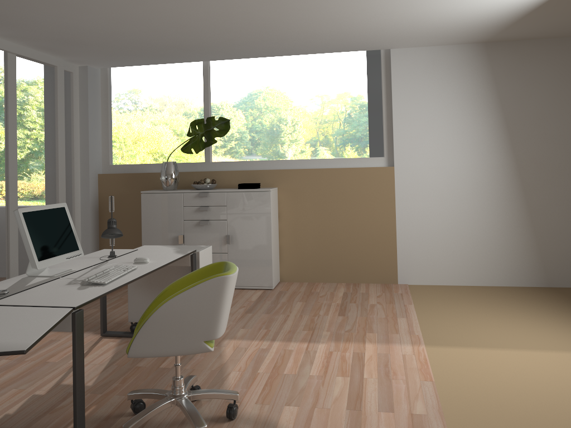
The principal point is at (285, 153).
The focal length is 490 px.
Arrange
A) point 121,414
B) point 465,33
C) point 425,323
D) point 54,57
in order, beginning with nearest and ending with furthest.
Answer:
point 121,414 < point 425,323 < point 465,33 < point 54,57

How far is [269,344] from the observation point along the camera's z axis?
12.1 ft

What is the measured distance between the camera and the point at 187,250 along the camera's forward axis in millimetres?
3866

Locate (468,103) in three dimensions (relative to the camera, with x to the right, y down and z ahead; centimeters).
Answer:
(200, -54, 535)

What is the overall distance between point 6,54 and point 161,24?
1.68m

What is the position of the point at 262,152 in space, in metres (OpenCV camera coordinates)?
(-0.27, 0.00, 5.86)

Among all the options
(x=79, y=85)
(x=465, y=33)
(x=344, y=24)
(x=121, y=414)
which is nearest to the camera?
(x=121, y=414)

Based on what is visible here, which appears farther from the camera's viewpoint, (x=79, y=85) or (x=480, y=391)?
(x=79, y=85)

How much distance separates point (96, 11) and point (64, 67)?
80.9 inches

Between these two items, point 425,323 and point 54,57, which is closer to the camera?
point 425,323

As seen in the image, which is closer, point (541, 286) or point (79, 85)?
point (541, 286)

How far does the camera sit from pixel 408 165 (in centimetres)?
545

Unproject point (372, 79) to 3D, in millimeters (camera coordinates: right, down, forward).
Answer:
(1005, -852, 5653)

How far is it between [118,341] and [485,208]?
3867 mm

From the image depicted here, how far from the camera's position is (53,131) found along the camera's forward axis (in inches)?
215

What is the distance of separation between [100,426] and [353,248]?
11.4 feet

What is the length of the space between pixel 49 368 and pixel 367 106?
3.98 metres

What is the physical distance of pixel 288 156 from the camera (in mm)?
5809

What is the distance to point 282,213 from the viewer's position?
5.70 m

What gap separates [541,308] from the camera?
443 centimetres

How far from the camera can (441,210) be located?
17.7ft

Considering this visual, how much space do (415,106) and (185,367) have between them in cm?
360

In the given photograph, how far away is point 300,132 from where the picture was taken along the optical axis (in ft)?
19.0
